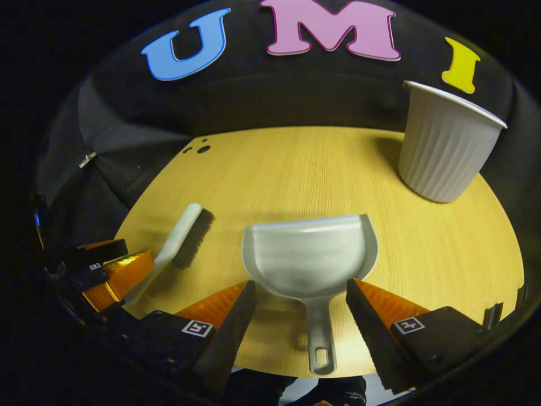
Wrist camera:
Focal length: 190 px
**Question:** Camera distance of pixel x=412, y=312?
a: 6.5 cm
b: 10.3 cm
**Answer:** a

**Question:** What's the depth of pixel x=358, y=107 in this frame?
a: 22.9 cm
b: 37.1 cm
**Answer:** b

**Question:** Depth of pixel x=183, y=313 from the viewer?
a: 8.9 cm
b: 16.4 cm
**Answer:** a

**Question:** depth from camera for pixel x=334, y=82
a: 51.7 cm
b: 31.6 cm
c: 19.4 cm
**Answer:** b

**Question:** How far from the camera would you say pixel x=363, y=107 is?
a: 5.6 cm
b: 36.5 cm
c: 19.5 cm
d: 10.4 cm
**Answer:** b

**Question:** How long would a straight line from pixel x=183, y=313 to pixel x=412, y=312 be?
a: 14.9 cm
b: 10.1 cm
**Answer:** a

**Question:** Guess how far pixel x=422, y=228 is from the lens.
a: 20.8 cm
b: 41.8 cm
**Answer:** a

